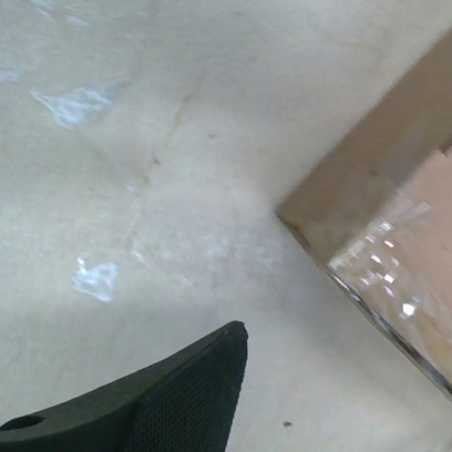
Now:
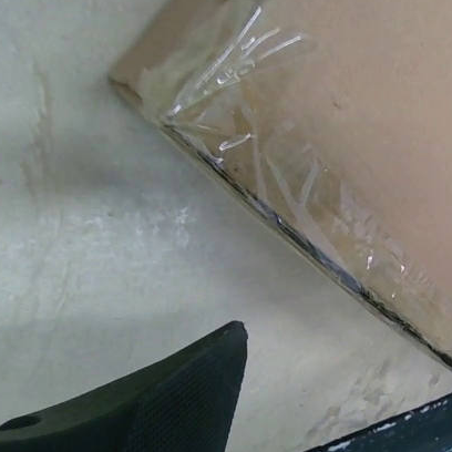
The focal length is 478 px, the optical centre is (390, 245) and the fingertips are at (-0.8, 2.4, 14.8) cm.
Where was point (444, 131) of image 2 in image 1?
out of view
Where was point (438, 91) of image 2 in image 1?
out of view
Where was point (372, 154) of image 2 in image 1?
out of view
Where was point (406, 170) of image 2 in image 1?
out of view
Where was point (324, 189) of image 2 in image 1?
[428, 309]
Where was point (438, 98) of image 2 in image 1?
out of view
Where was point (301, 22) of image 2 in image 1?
[427, 196]
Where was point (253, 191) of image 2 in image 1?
[378, 311]
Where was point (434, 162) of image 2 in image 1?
out of view
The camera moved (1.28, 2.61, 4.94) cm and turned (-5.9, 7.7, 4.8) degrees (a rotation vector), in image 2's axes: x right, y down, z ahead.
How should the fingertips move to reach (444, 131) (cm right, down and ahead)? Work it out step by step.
In image 1: out of view, so can't triangulate
Estimated depth ≈ 19.2 cm
Right of the camera = (x − centre x) × depth ÷ focal length = (444 − 390) × 19.2 ÷ 478 = 2.2 cm
Down from the camera = (y − centre y) × depth ÷ focal length = (131 − 245) × 19.2 ÷ 478 = -4.6 cm
From the fingertips = (right, down, depth) − fingertips = (2.2, -4.6, 19.2) − (-0.8, 2.4, 14.8) = (3.0, -7.0, 4.4) cm
Between the fingers? no
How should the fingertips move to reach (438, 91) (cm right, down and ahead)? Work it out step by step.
In image 1: out of view, so can't triangulate
Estimated depth ≈ 18.1 cm
Right of the camera = (x − centre x) × depth ÷ focal length = (438 − 390) × 18.1 ÷ 478 = 1.8 cm
Down from the camera = (y − centre y) × depth ÷ focal length = (91 − 245) × 18.1 ÷ 478 = -5.8 cm
From the fingertips = (right, down, depth) − fingertips = (1.8, -5.8, 18.1) − (-0.8, 2.4, 14.8) = (2.6, -8.2, 3.3) cm
Between the fingers? no
